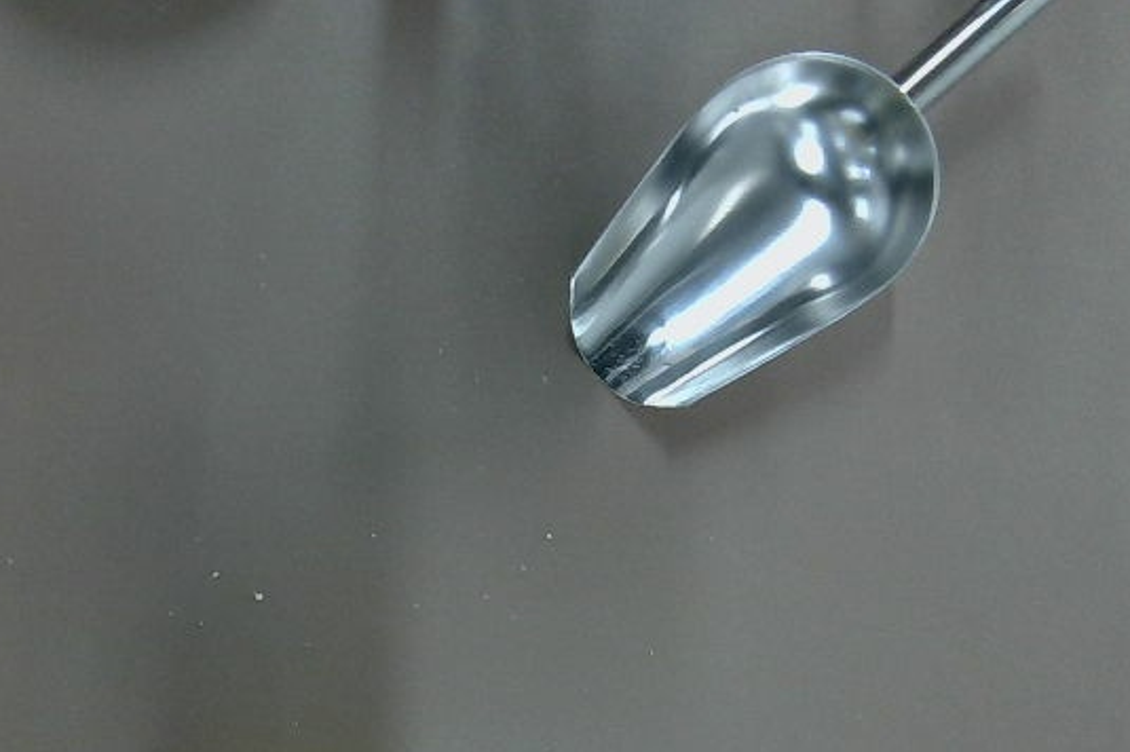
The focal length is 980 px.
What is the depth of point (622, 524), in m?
0.391
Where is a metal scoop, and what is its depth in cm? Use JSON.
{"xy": [761, 229], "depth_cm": 38.0}
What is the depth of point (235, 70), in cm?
40.7
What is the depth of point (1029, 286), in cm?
40.1
